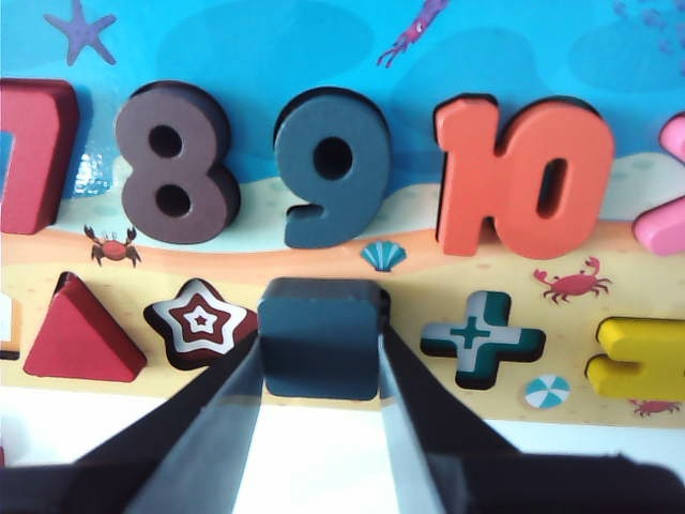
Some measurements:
Prompt: How far does the surface at (x=417, y=288) lie from the point of view of this shot?
Response: approx. 5.3 in

Prompt: How far does the surface at (x=411, y=46) lie from the point of view of this shot?
Response: approx. 4.2 in

Prompt: How far does the cube at (x=322, y=335) lie from the point of view of this shot?
Response: approx. 4.9 in

Prompt: How far does the surface at (x=227, y=448) lie from the point of view of this shot?
Response: approx. 4.0 in

Prompt: How far does the surface at (x=46, y=67) lie from the point of view of this shot?
Response: approx. 4.5 in

